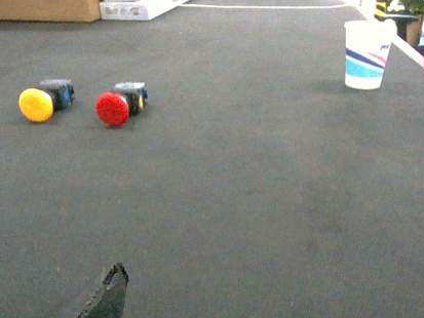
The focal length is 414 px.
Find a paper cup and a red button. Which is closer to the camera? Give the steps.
Paper cup: pixel (369, 56), depth ≈ 62.1 cm
Red button: pixel (114, 108), depth ≈ 48.8 cm
Compare the depths: 48.8 < 62.1
Answer: red button
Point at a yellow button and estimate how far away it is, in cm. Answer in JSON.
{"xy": [36, 104], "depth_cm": 50.2}
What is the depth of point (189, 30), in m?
1.07
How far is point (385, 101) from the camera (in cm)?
60.3
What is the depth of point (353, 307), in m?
0.27
